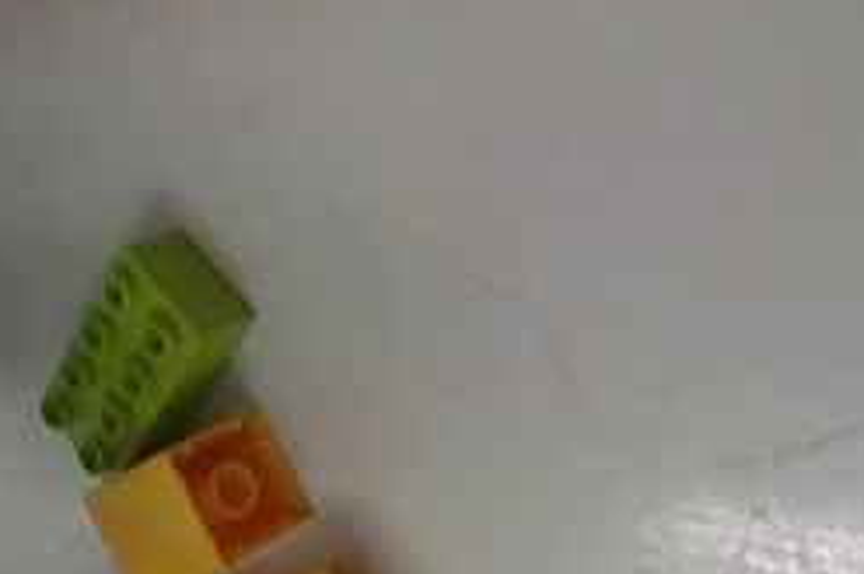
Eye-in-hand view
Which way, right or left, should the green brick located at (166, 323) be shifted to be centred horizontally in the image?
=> right
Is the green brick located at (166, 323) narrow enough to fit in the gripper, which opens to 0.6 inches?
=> nope
